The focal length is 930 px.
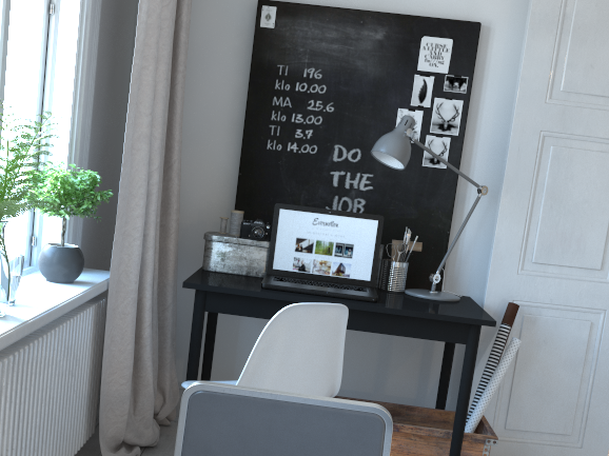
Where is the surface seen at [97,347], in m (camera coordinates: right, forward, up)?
(-0.78, 3.46, -0.45)

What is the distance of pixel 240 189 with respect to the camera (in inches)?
163

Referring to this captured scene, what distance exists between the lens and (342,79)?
4104 millimetres

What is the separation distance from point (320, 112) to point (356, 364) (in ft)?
3.75

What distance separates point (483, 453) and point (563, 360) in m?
0.69

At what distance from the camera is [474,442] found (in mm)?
3642

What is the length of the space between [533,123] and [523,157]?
0.14 meters

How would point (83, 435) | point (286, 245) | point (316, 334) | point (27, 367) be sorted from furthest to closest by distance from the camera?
point (286, 245)
point (83, 435)
point (316, 334)
point (27, 367)

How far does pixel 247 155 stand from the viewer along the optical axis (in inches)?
163

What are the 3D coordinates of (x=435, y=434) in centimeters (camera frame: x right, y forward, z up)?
(51, 362, -81)

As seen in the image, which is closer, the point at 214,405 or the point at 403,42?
the point at 214,405

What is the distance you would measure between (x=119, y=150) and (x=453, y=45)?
4.94 ft

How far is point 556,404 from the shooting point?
412 centimetres

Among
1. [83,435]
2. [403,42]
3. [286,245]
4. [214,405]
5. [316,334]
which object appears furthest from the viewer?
[403,42]

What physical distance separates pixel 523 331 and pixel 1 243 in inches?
95.5

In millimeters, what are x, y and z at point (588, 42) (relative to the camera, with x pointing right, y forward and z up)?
(1160, 3994, 753)

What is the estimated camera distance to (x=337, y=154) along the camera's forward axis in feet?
13.5

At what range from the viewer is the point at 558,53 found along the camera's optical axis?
3.99 meters

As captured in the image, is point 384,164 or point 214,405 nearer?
point 214,405

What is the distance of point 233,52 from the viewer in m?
4.16

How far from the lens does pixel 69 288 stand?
9.96 feet

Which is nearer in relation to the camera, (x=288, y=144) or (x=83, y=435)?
(x=83, y=435)

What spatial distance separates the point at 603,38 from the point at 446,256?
3.59 feet
